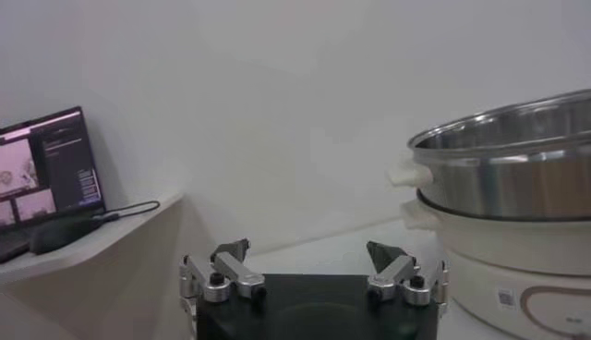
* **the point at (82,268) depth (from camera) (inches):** 30.9
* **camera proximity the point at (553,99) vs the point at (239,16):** point at (553,99)
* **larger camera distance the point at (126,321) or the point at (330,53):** point at (126,321)
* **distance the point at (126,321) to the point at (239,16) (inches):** 32.3
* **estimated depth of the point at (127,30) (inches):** 27.3
